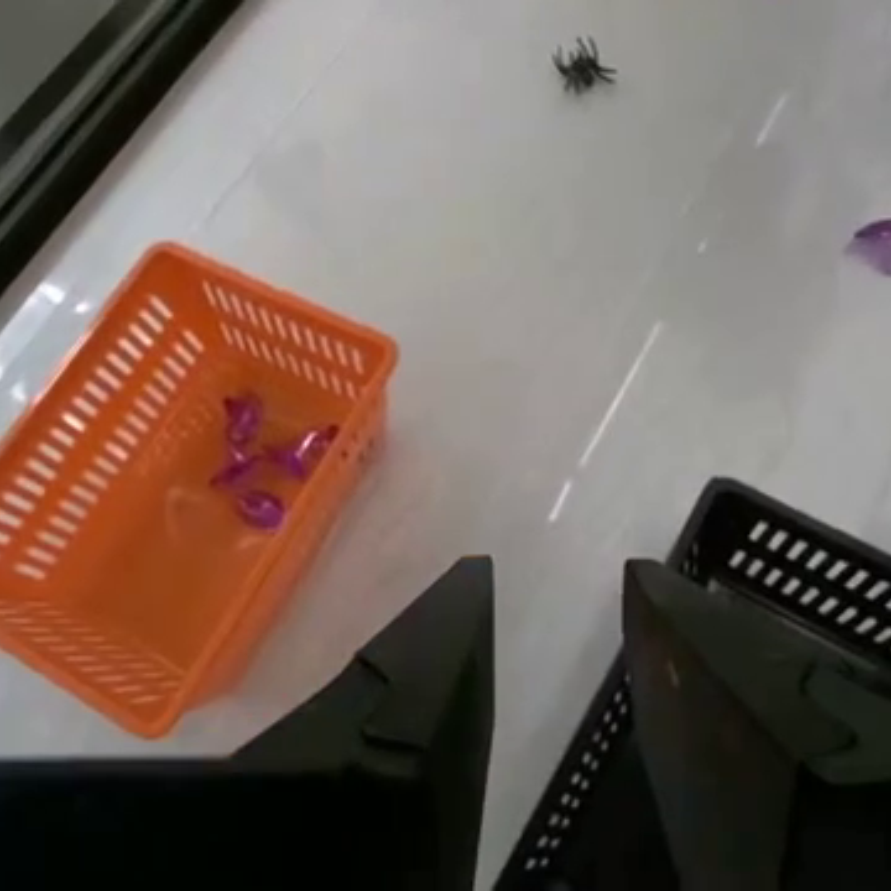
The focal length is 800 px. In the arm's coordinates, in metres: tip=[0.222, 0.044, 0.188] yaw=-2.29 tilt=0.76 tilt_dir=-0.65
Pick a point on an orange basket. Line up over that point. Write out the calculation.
Orange basket: at (97, 560)
Going straight down, the gripper lands at: (551, 720)
Error right in the picture ≈ -0.181 m
Error up in the picture ≈ 0.062 m
Picture right, in the arm's axes = (cos(yaw), sin(yaw)) = (cos(-2.29), sin(-2.29)) = (-0.659, -0.752)
Picture up, in the arm's axes = (-sin(yaw), cos(yaw)) = (0.752, -0.659)
Move = error right × picture right + error up × picture up = -0.181 × (-0.659, -0.752) + 0.062 × (0.752, -0.659) = (0.166, 0.095) m
New position = tip + move = (0.222, 0.044) + (0.166, 0.095) = (0.388, 0.139) m
Distance to move = √(0.166² + 0.095²) = 0.191 m
Lined up before the move (within 0.02 m)? 0.191 ≥ 0.02, so no
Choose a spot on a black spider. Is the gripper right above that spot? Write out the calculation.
Black spider: at (582, 70)
Going straight down, the gripper lands at: (551, 720)
Error right in the picture ≈ 0.026 m
Error up in the picture ≈ 0.304 m
Picture right, in the arm's axes = (cos(yaw), sin(yaw)) = (cos(-2.29), sin(-2.29)) = (-0.659, -0.752)
Picture up, in the arm's axes = (-sin(yaw), cos(yaw)) = (0.752, -0.659)
Move = error right × picture right + error up × picture up = 0.026 × (-0.659, -0.752) + 0.304 × (0.752, -0.659) = (0.211, -0.220) m
New position = tip + move = (0.222, 0.044) + (0.211, -0.220) = (0.433, -0.176) m
Distance to move = √(0.211² + (-0.220)²) = 0.305 m
Lined up (within 0.02 m)? 0.305 ≥ 0.02, so no
